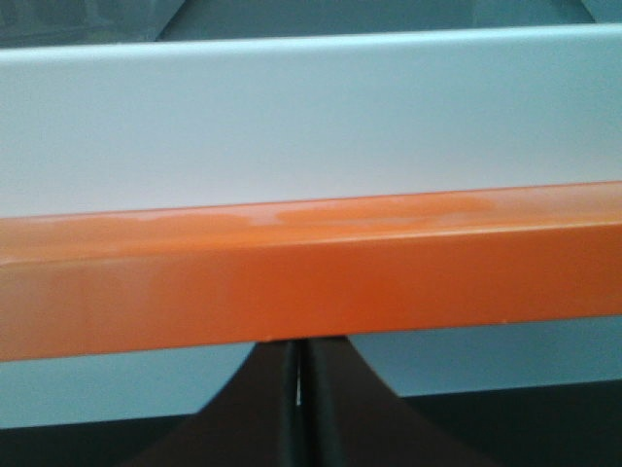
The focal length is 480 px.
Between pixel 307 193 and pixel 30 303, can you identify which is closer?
pixel 30 303

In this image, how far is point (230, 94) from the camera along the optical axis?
0.11 metres

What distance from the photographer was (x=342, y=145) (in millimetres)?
120

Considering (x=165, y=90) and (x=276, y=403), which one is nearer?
(x=276, y=403)

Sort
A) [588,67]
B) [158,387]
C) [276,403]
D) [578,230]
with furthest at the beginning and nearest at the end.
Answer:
[158,387], [588,67], [578,230], [276,403]

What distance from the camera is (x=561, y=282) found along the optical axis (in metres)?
0.10

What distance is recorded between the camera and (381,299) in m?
0.10

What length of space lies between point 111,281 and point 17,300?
0.69 inches

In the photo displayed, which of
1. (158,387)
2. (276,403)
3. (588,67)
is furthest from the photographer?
(158,387)

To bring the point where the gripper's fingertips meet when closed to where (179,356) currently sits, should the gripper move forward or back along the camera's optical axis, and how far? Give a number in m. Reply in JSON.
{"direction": "forward", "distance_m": 0.068}

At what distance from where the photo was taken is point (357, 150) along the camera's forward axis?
12.3 cm

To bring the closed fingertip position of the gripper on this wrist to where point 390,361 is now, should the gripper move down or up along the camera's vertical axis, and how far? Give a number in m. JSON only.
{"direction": "down", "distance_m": 0.031}

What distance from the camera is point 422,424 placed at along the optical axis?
6.8 cm

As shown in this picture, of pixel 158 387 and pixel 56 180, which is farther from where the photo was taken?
pixel 158 387

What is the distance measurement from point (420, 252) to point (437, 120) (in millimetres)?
41

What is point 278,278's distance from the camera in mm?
94

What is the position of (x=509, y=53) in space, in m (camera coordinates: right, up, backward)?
(0.049, 0.037, -0.113)

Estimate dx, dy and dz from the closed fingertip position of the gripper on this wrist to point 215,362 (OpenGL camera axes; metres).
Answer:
(-0.034, -0.029, -0.068)

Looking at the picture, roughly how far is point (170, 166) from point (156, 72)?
0.075 ft

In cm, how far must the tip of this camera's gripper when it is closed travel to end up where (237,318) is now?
3.1

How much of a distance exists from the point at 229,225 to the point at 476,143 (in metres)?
0.07

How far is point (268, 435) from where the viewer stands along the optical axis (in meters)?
0.07

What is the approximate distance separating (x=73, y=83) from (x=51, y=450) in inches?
6.22

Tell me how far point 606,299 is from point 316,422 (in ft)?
0.21

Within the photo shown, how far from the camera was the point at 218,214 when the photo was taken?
0.12 meters

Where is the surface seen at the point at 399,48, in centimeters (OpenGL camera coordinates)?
(2.3, 3.8, -11.0)

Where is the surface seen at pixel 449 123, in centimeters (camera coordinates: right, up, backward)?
(3.7, 2.2, -12.1)
